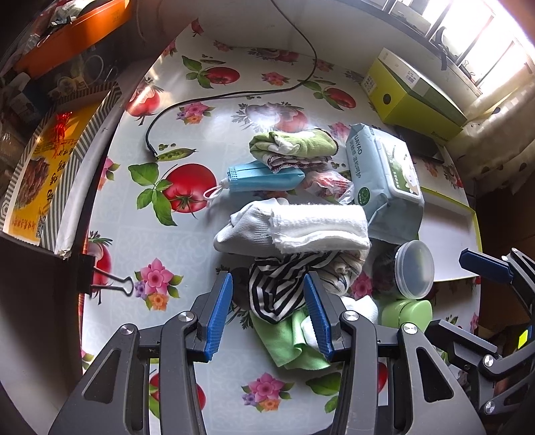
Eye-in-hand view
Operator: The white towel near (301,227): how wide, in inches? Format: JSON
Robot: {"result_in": 1.7}
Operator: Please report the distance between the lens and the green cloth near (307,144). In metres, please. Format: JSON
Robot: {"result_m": 0.216}
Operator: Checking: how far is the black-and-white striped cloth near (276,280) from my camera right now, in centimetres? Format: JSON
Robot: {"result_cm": 19.1}
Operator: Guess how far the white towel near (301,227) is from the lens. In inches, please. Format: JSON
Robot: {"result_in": 7.0}
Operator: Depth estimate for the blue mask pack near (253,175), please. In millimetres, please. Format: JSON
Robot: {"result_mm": 218}
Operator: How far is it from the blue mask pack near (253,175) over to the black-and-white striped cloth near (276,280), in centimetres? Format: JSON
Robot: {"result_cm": 11.1}
